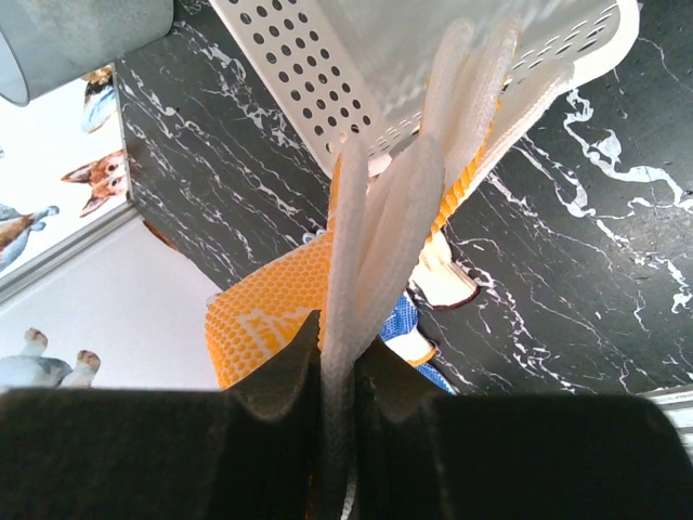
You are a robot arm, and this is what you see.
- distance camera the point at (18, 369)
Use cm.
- About 74.6 centimeters
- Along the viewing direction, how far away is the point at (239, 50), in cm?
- About 41.3 centimeters
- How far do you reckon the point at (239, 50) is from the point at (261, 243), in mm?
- About 289 millimeters
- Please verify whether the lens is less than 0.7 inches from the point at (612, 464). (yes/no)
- No
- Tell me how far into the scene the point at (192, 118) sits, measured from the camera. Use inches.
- About 21.3 inches
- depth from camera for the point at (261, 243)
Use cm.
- About 64.0 centimeters
